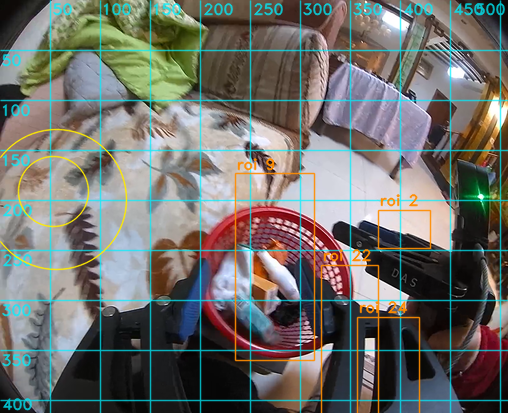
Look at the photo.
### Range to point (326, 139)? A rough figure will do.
approx. 1649 mm

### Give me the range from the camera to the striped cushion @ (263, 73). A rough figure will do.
approx. 465 mm

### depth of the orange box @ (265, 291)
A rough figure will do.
approx. 248 mm

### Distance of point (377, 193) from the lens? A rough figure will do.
approx. 1254 mm

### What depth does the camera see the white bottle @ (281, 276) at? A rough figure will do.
approx. 282 mm

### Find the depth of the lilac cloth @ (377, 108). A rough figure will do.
approx. 1240 mm

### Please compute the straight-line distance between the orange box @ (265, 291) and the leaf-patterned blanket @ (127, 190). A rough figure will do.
approx. 255 mm

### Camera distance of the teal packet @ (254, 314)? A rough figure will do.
approx. 216 mm

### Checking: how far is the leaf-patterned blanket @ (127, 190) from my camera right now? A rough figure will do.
approx. 258 mm

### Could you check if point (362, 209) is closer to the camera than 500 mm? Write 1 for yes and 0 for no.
0

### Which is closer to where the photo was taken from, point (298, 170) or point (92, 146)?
point (92, 146)

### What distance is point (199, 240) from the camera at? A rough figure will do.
approx. 251 mm

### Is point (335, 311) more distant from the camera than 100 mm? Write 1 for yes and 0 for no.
0

